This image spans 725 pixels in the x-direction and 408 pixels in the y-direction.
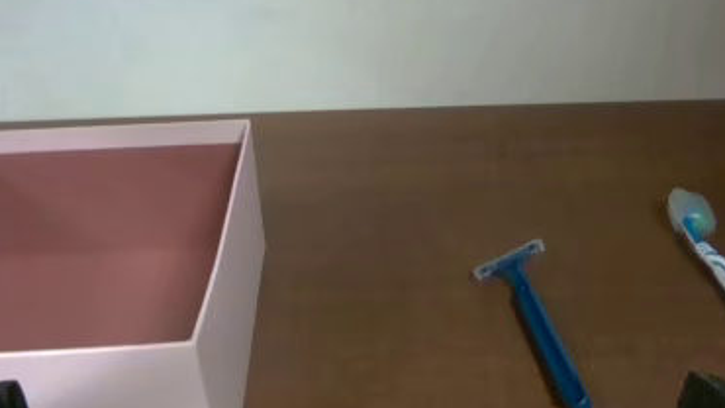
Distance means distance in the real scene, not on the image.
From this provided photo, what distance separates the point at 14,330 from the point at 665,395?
352mm

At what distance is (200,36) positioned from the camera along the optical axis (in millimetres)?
590

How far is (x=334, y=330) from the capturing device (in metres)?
0.357

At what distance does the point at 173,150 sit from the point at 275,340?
132mm

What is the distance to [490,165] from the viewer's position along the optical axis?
1.714 ft

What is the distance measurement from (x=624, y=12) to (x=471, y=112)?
0.164 metres

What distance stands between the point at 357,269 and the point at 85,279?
0.175 m

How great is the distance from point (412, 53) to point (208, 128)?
0.280 meters

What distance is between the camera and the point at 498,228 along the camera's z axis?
0.442m

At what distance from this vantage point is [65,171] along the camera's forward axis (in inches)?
15.19

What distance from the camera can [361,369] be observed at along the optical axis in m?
0.332

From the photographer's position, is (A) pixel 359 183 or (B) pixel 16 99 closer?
(A) pixel 359 183

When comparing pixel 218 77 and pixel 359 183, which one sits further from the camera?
pixel 218 77

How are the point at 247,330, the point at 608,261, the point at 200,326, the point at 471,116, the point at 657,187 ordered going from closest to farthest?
1. the point at 200,326
2. the point at 247,330
3. the point at 608,261
4. the point at 657,187
5. the point at 471,116

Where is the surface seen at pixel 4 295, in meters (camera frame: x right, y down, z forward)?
(-0.224, 0.057, 0.389)

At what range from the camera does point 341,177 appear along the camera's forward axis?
1.666 ft

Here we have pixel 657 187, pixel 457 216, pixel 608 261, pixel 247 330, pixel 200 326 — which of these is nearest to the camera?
pixel 200 326

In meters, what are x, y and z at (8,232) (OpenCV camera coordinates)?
(-0.234, 0.019, 0.411)

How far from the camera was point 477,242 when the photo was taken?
42.9 cm

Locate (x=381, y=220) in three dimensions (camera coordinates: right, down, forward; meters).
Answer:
(0.013, 0.011, 0.455)

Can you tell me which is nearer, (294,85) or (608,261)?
(608,261)

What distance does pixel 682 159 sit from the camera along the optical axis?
52.2 cm

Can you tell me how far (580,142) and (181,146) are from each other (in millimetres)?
344
